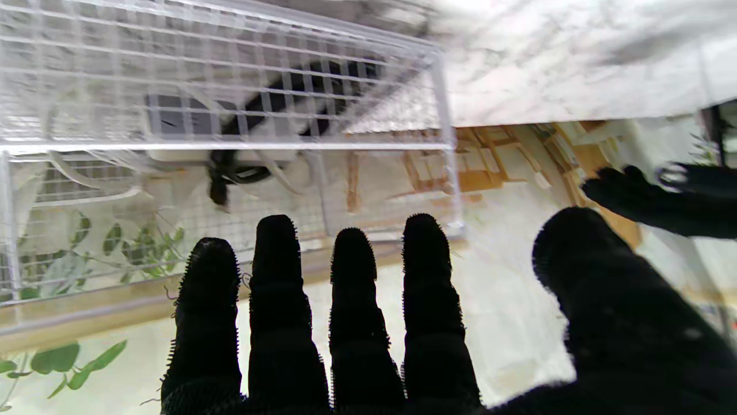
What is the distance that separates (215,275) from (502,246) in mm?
778

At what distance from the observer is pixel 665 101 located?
1.991 feet

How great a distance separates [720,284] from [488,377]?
1.000m

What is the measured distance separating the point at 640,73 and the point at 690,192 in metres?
0.279

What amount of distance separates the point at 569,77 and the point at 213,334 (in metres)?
0.503

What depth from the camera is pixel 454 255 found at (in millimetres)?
725

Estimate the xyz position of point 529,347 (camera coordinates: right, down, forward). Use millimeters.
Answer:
(392, 316, 725)

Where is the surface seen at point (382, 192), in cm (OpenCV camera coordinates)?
(5.0, -4.3, 72.6)

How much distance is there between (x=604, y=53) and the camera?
0.359 m

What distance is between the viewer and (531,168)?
0.880 metres

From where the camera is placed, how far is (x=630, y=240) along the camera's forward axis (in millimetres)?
949

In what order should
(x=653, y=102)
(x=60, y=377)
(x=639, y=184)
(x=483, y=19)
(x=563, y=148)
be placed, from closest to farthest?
(x=483, y=19) < (x=639, y=184) < (x=60, y=377) < (x=653, y=102) < (x=563, y=148)

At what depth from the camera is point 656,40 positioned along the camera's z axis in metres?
0.339

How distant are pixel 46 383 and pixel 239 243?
1.235ft

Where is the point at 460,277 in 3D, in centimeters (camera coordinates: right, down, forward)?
(22.9, 15.1, 71.5)

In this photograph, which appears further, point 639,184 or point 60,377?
point 60,377

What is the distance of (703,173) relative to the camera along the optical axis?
247 mm

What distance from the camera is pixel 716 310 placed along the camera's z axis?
1.012 meters

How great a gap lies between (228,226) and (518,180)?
2.404ft

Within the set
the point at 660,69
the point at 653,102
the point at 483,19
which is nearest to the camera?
the point at 483,19

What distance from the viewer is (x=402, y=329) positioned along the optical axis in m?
0.656

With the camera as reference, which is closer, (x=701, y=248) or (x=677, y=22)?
(x=677, y=22)
